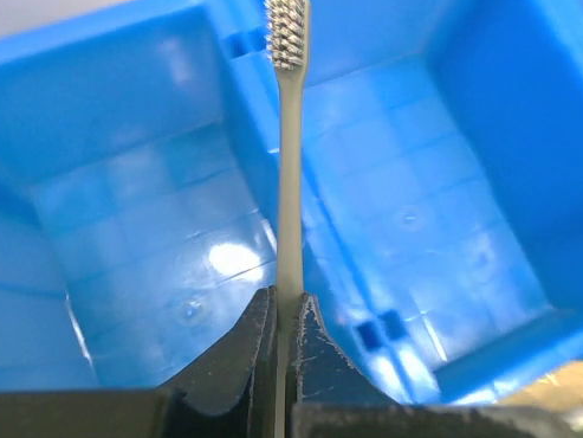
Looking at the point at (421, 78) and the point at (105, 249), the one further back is the point at (421, 78).
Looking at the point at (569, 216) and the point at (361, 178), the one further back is the point at (361, 178).
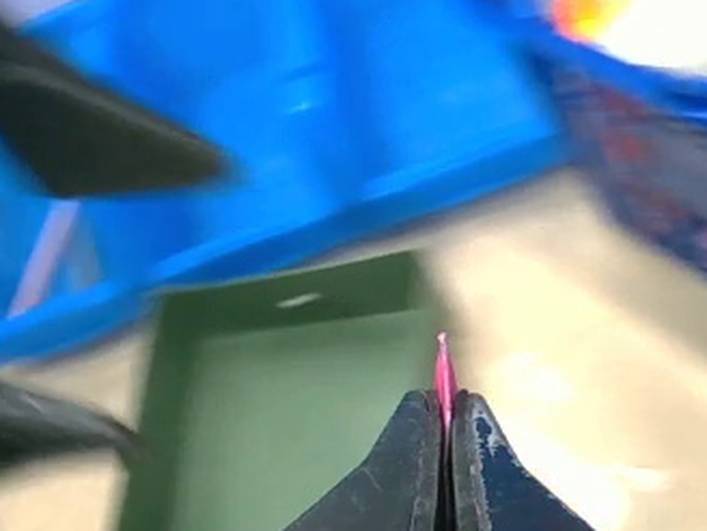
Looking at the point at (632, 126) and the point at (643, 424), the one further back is the point at (643, 424).
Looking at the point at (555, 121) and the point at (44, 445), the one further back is the point at (555, 121).
